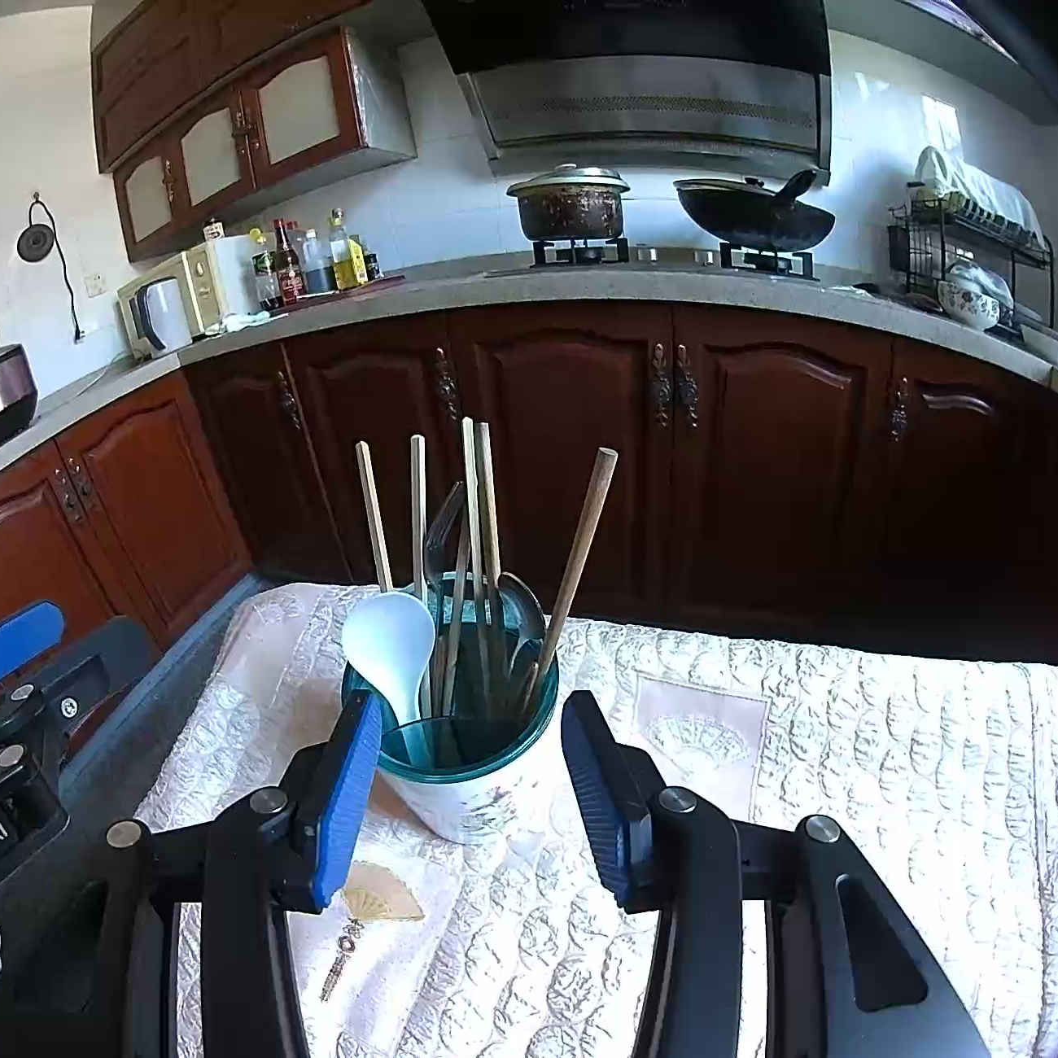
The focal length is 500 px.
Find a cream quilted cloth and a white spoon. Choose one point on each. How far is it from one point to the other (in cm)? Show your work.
Cream quilted cloth: at (825, 782), depth ≈ 26.6 cm
White spoon: at (391, 648), depth ≈ 29.1 cm
Difference in the image plane ≈ 31.7 cm
Depth difference = 29.1 − 26.6 = 2.5 cm
Distance = √(difference in the image plane² + depth difference²) = √(31.7² + 2.5²) = 31.8 cm
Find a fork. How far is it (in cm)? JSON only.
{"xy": [440, 530], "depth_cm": 28.7}
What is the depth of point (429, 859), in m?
0.30
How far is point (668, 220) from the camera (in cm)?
96.3
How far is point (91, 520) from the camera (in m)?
0.96
